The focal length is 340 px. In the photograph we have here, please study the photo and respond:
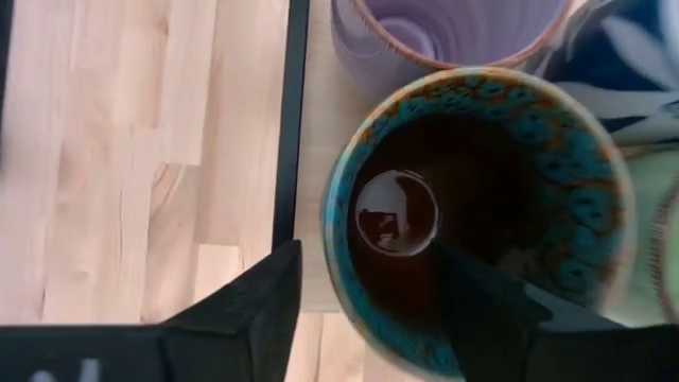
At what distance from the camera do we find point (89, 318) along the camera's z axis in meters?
0.339

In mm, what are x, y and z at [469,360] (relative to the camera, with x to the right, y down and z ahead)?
(31, 40, 81)

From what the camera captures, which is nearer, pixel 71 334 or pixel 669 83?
pixel 71 334

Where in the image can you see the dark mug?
[479, 212]

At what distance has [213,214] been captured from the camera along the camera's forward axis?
13.82 inches

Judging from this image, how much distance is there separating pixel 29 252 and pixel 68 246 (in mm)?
37

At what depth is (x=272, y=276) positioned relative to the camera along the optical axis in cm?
7.7

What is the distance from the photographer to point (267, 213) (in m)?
0.355

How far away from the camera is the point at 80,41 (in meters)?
0.345

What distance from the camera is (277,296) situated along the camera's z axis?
0.244 feet

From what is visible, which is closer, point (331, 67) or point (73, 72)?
point (331, 67)

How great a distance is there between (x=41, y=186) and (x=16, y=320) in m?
0.133

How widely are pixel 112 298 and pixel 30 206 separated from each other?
12.2cm

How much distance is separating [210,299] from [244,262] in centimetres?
29.8

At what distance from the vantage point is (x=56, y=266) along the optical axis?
1.107 ft

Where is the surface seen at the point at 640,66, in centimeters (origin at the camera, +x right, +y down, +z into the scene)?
(11.3, -4.7, 12.7)

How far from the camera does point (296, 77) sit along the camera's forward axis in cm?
17.9

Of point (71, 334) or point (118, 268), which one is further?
point (118, 268)
